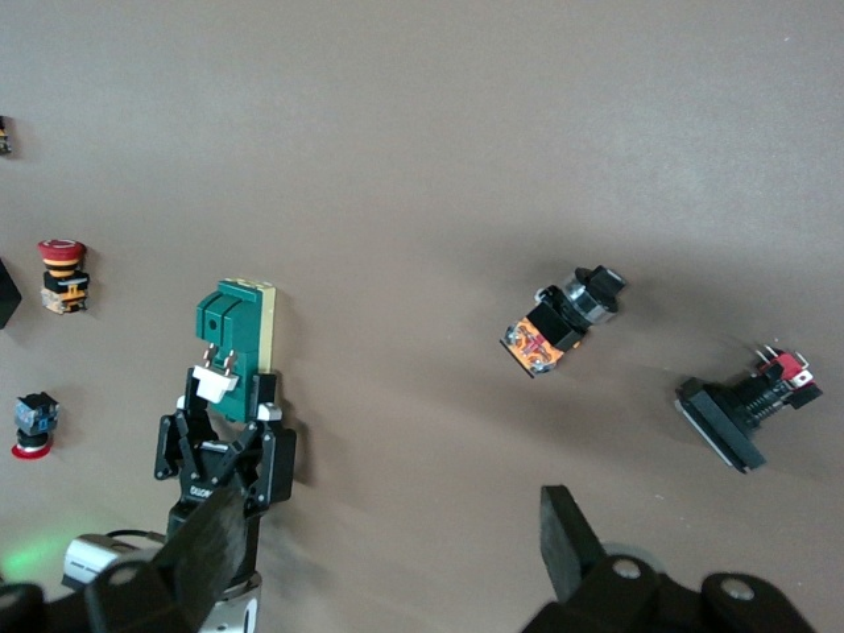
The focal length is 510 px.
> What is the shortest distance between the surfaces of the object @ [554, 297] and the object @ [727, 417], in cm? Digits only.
6.0
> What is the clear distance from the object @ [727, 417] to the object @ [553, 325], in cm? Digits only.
6.0
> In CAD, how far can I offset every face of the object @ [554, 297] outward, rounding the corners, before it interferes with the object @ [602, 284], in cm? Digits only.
1.2
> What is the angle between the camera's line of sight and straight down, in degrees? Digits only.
29
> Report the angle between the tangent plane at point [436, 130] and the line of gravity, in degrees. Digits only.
90
